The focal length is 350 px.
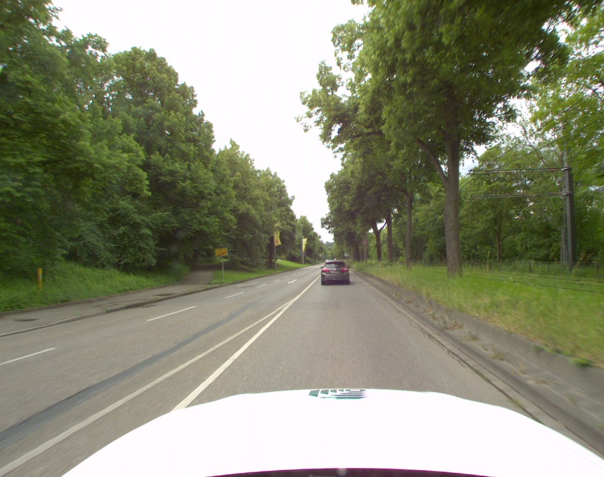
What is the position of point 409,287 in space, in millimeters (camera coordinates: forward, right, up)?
(11765, 3801, -1708)

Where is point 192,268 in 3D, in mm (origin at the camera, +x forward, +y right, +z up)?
(45153, -13471, -3820)

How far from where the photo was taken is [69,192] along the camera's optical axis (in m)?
16.6

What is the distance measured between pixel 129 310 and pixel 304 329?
8.43 metres

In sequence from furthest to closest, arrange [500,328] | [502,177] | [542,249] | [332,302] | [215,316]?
[502,177] > [542,249] > [332,302] > [215,316] > [500,328]

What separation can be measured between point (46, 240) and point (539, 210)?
112 feet

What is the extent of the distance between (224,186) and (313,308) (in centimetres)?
2318

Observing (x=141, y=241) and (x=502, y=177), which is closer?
(x=141, y=241)

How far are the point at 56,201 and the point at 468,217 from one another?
4199cm

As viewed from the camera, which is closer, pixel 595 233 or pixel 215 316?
pixel 215 316

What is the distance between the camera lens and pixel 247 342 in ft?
21.7

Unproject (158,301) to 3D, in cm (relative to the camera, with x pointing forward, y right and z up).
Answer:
(1643, -643, -288)

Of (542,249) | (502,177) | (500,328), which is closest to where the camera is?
(500,328)

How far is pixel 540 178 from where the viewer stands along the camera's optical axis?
31108 millimetres

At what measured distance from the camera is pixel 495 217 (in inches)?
1383

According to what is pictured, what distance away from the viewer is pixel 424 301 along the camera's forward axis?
9.36 m

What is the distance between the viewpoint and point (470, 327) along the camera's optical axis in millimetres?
6095

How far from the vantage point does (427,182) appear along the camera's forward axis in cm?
1710

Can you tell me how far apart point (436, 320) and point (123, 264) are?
83.0ft

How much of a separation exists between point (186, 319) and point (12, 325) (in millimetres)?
5173

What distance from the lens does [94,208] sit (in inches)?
680

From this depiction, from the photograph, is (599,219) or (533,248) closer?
(599,219)

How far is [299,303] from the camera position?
479 inches
